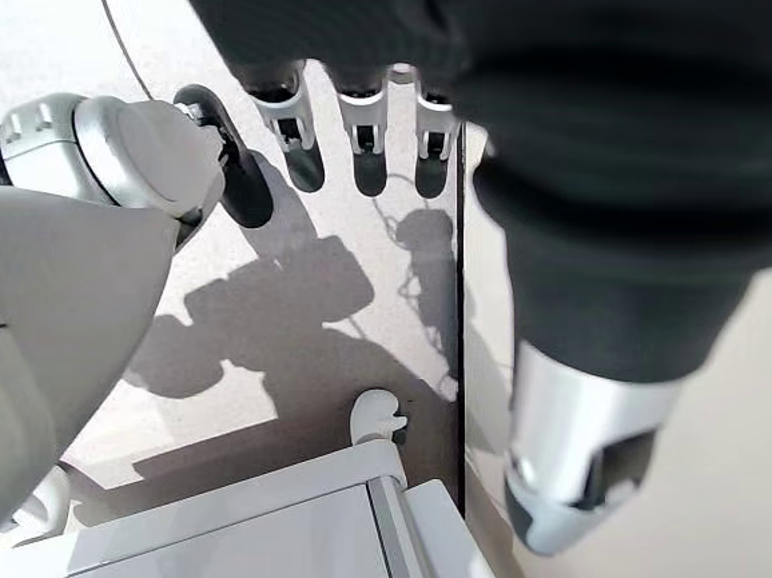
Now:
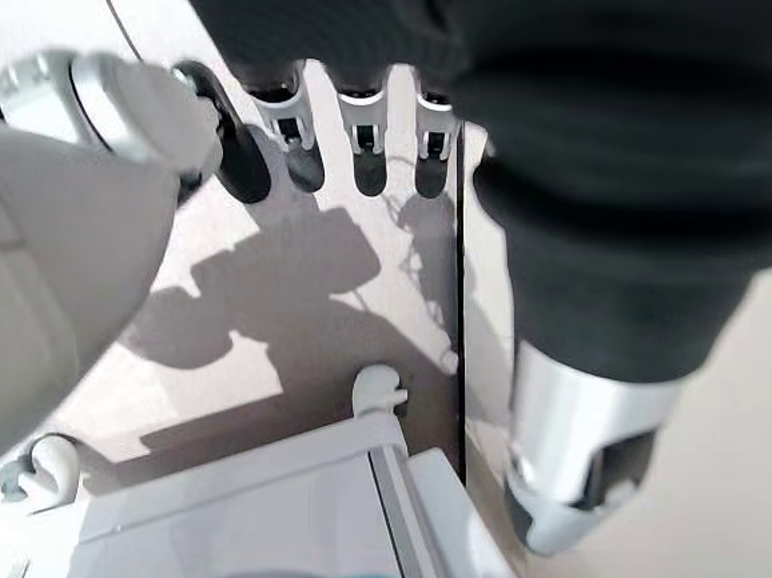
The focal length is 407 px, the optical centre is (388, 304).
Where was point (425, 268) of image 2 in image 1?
[424, 293]
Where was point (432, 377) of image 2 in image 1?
[430, 404]
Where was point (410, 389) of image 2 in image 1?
[409, 415]
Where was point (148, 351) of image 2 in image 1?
[144, 377]
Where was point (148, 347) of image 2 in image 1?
[144, 373]
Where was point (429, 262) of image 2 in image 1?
[428, 286]
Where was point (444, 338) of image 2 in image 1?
[443, 363]
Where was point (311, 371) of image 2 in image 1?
[309, 397]
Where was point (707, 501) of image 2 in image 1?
[712, 544]
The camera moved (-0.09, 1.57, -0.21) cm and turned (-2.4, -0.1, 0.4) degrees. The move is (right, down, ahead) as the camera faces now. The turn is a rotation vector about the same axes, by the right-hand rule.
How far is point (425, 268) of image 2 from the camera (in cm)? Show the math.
In image 1: (424, 293)
Lens distortion: small
Corrected for the turn = (424, 293) rotated by (2.4, 0.1, -0.4) degrees = (425, 276)
Disparity in y = 276 - 268 = 8 px, too small to triangulate
Depth ≈ 78.8 cm
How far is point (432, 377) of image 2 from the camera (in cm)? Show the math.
In image 1: (430, 404)
Lens distortion: small
Corrected for the turn = (430, 404) rotated by (2.4, 0.1, -0.4) degrees = (431, 386)
Disparity in y = 386 - 377 = 9 px, too small to triangulate
Depth ≈ 87.7 cm
